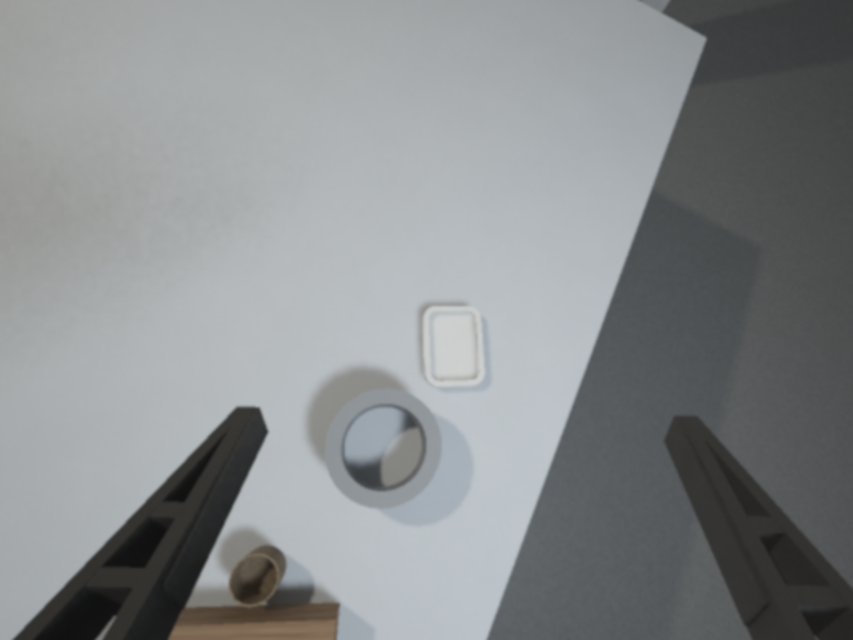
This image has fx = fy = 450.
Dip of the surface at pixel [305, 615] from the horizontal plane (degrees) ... 88
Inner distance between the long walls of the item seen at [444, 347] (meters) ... 0.052
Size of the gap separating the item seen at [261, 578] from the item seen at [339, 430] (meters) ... 0.074
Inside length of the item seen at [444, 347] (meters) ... 0.076
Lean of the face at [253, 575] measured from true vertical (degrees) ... 90
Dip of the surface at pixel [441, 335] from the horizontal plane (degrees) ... 0
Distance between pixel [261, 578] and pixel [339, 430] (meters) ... 0.144
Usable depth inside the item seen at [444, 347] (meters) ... 0.008
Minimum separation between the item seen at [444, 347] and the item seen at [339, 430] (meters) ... 0.024
